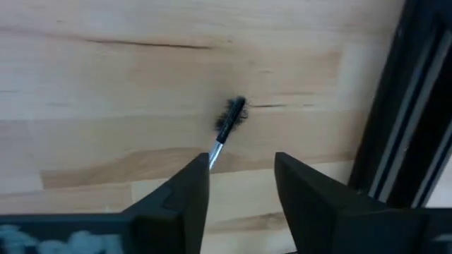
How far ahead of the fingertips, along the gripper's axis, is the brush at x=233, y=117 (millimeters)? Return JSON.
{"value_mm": 43}
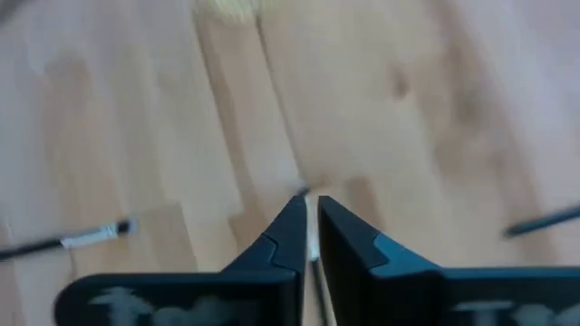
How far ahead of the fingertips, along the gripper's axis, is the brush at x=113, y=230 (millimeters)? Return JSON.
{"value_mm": 83}
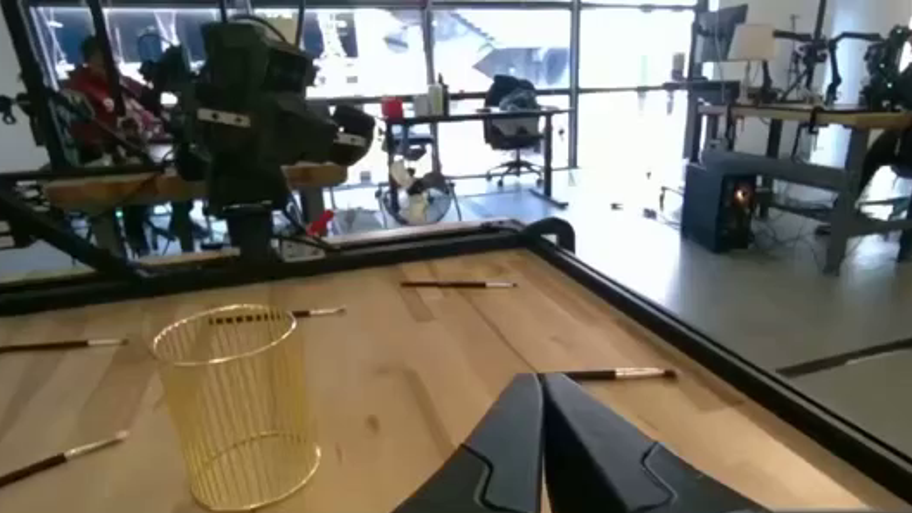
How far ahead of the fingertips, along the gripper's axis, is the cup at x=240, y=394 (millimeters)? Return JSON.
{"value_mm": 177}
